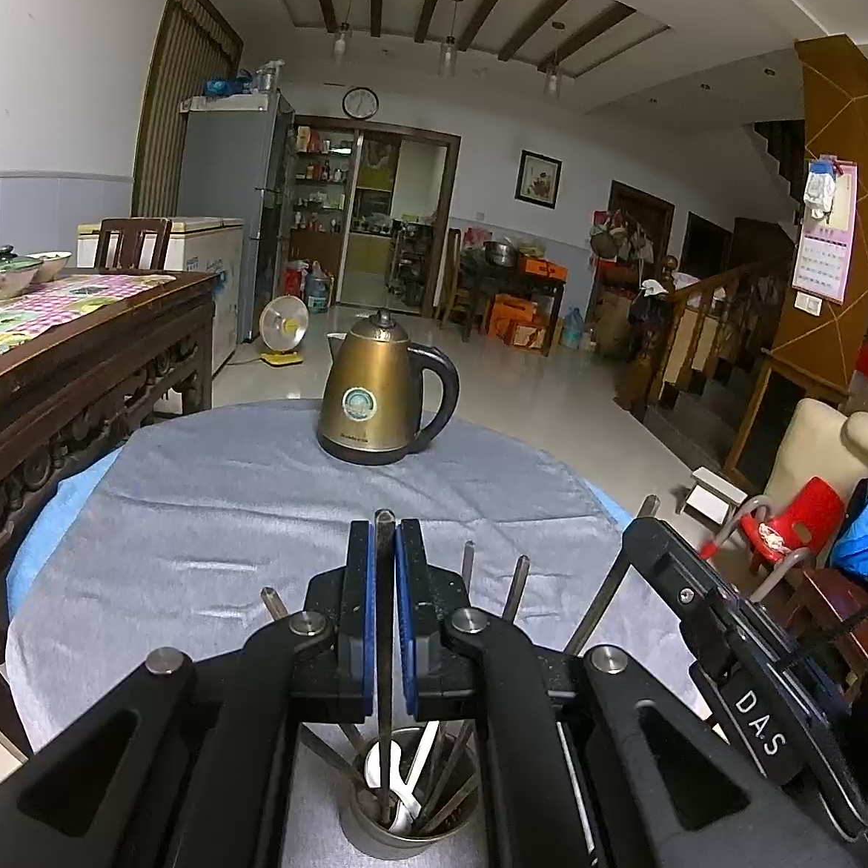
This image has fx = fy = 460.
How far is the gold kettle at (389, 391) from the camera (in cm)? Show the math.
Real size ≈ 21.9 cm
Edges: (382, 464), (397, 323)
Apparent size = √((397 − 382)² + (464 − 323)²) = 142 px
Distance from the camera = focal length × real size ÷ apparent size = 460 × 21.9 ÷ 142 = 70.9 cm
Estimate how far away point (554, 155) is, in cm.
408.7
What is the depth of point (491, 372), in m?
3.26
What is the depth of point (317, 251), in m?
4.61
